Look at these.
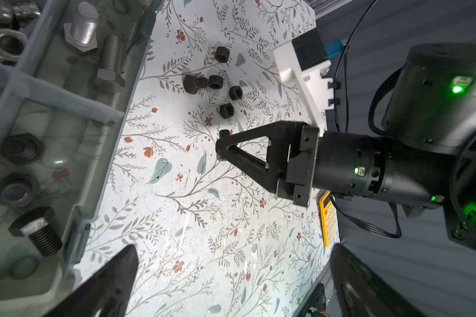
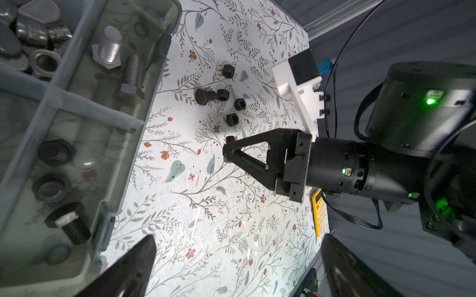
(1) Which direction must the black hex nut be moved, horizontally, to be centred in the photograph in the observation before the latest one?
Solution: right
